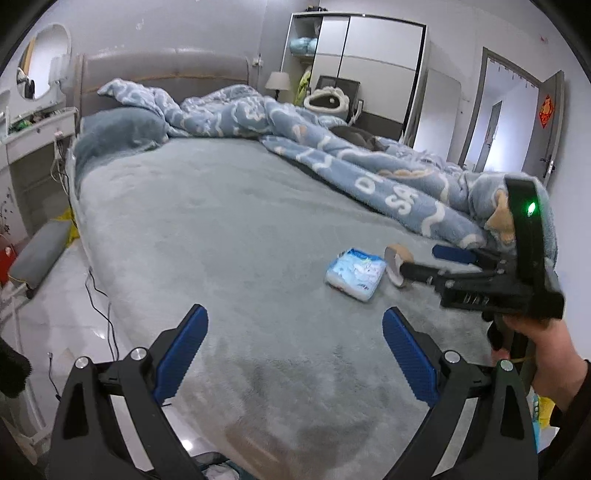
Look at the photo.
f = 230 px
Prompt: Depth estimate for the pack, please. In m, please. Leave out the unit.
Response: 0.250

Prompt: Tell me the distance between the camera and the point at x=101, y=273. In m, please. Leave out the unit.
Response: 0.266

